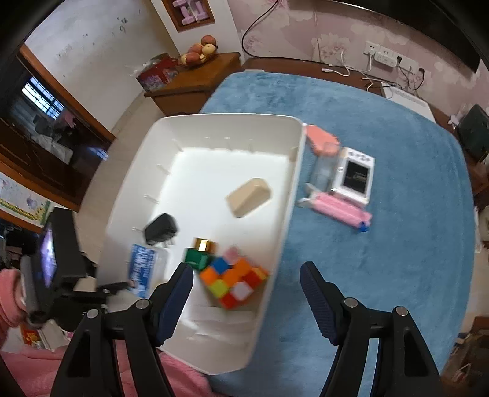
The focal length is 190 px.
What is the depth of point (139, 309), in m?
0.07
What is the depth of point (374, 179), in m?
0.24
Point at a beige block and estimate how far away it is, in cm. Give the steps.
Location: (255, 192)
Edge pixels: (230, 208), (267, 184)
Size in the image = sqrt((267 - 230)^2 + (208 - 184)^2) = 44 px
Actual size: about 5.7 cm
Depth = focal length * actual size / size in the image = 190 * 5.7 / 44 = 24.6 cm
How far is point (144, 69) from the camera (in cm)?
64.1
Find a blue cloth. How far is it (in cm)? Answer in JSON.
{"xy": [406, 256], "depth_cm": 19.8}
